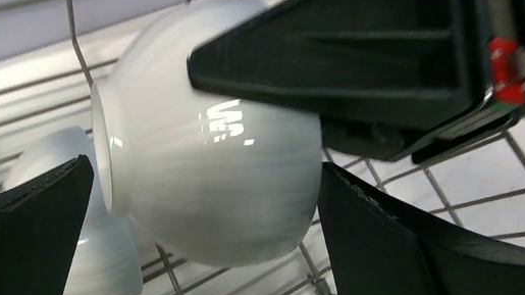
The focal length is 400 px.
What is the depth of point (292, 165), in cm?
12.5
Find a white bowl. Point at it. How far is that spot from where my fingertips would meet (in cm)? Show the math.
Where the fingertips would meet: at (201, 169), depth ≈ 14.9 cm
White bowl: at (217, 173), depth ≈ 12.3 cm
Ahead = object depth − fingertip depth = 12.3 − 14.9 = -2.6 cm
Right of the fingertips ≈ 0.6 cm
Down from the fingertips ≈ -0.2 cm
Straight-line distance = √(ahead² + right² + down²) = √((-2.6)² + 0.6² + (-0.2)²) = 2.7 cm
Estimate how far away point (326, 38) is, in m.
0.123
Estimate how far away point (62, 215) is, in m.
0.125
